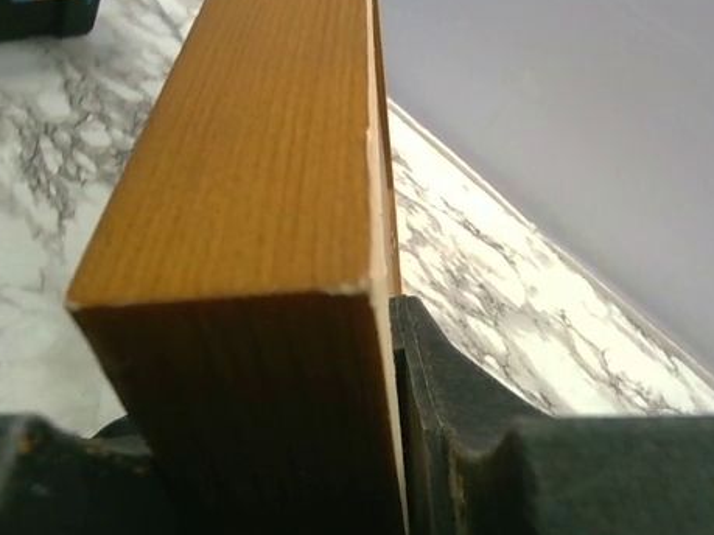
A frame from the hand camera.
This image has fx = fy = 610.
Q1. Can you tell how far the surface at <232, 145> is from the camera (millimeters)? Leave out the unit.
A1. 61

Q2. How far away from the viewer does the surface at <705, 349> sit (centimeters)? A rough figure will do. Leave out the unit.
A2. 63

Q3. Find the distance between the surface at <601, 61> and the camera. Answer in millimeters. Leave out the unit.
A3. 581

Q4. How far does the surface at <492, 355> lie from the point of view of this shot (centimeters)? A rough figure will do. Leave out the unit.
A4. 50

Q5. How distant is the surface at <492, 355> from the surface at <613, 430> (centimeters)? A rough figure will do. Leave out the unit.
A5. 48

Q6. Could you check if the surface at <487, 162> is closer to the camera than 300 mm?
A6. no

